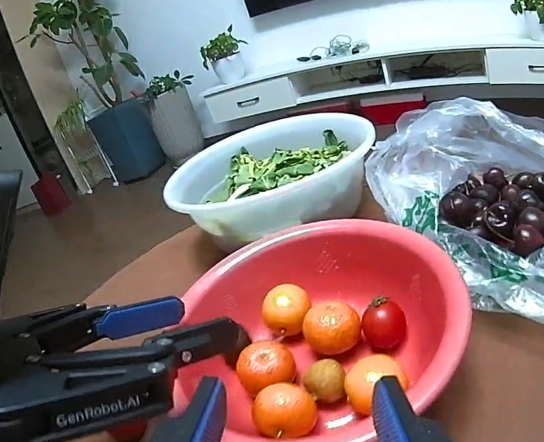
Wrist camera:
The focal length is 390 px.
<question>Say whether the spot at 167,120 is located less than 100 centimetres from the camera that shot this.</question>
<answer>No</answer>
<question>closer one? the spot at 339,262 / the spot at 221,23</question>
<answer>Looks like the spot at 339,262.</answer>
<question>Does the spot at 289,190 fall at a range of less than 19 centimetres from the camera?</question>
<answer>No</answer>
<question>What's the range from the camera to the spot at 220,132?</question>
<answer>262.5 centimetres, roughly.</answer>
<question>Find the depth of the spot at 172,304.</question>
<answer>Maybe 24.4 centimetres.</answer>
